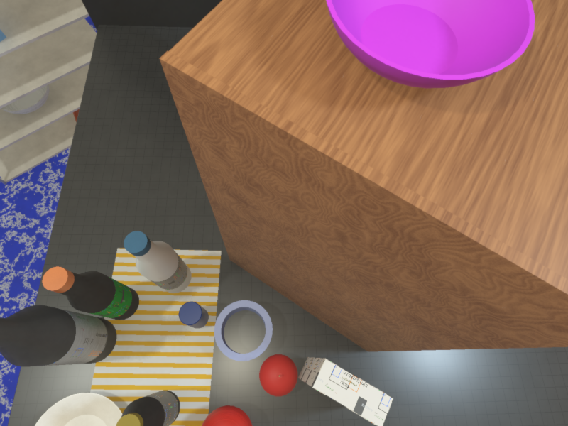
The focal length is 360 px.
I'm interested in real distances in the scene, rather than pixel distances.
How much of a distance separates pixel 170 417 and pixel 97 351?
158 millimetres

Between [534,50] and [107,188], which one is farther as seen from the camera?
[107,188]

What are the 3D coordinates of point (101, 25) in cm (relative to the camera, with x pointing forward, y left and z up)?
(90.5, 46.1, 47.4)

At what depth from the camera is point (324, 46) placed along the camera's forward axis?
0.24 meters

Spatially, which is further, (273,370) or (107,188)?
(107,188)

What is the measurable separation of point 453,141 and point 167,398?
1.813ft

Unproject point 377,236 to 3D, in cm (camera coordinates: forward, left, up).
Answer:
(25.2, -6.6, -1.7)

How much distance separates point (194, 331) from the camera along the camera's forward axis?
649mm

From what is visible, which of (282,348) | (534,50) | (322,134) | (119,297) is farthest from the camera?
(282,348)

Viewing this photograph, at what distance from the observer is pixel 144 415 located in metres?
0.47

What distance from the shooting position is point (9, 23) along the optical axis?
1.08 metres

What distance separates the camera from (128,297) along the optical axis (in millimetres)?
611

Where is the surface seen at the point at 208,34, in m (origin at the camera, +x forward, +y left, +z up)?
(0.234, 0.049, 0.117)

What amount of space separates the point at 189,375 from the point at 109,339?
15.0 centimetres

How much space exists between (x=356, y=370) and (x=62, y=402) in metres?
0.49

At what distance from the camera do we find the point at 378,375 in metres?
0.64

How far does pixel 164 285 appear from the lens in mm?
594

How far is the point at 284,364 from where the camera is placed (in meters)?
0.59

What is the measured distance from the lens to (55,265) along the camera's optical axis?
0.68 metres

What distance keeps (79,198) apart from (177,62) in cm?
62.2

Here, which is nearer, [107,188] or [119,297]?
[119,297]

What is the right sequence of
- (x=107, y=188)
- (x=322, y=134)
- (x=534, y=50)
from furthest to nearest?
(x=107, y=188)
(x=534, y=50)
(x=322, y=134)

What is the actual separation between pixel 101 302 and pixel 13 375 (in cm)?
96.0
